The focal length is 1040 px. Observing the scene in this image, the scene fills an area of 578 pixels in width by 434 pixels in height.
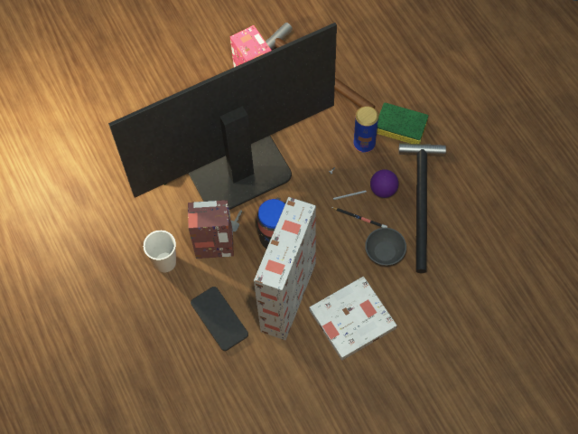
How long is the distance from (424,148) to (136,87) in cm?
73.5

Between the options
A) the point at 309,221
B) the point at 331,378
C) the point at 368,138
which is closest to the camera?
the point at 309,221

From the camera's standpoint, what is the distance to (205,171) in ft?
8.131

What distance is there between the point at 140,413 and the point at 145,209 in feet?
1.611

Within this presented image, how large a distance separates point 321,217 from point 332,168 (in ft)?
0.426

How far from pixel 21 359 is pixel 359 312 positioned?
75.8 centimetres

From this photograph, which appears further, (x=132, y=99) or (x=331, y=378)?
(x=132, y=99)

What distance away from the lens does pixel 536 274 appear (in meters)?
2.357

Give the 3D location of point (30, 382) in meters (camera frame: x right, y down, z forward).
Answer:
(-0.567, 0.363, 2.271)

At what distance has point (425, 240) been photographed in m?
2.375

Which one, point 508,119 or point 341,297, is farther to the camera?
point 508,119

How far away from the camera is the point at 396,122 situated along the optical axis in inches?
98.44

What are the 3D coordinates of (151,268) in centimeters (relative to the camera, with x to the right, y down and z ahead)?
(-31.7, 11.9, 238.2)

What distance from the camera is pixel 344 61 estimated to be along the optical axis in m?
2.617

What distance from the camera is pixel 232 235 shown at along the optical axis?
2.390 m

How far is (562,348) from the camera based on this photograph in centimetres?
228.0

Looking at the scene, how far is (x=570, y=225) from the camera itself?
2.408 meters
